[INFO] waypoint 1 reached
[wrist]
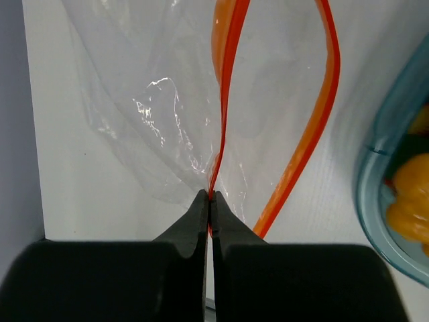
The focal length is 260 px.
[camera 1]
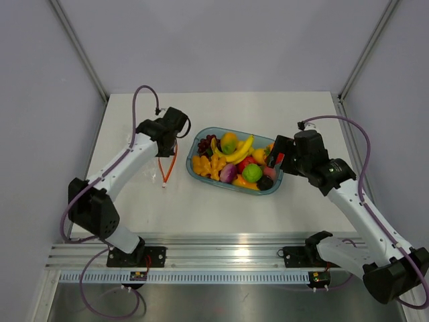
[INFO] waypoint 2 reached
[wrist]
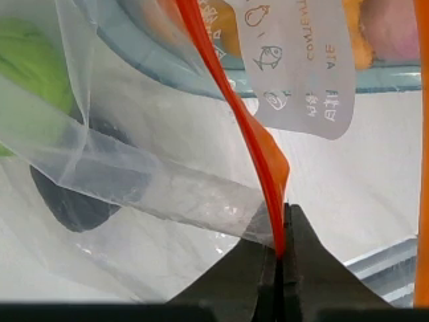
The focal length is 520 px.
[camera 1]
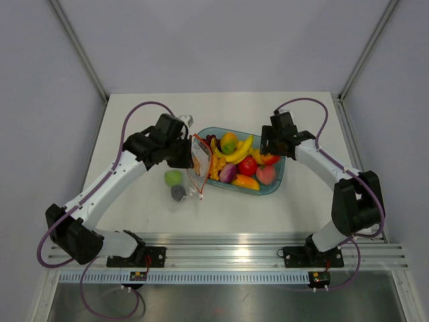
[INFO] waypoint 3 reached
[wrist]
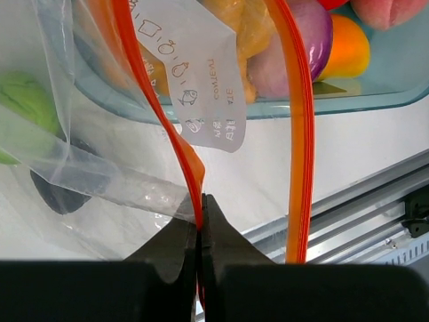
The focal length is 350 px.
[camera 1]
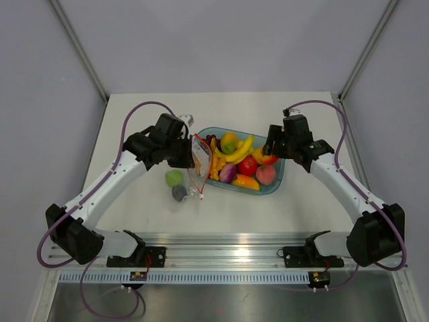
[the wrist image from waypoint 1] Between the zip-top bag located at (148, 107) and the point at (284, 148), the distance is 171 millimetres.
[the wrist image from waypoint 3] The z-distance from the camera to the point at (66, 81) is 265 millimetres.
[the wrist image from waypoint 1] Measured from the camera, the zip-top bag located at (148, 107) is 324 millimetres away.
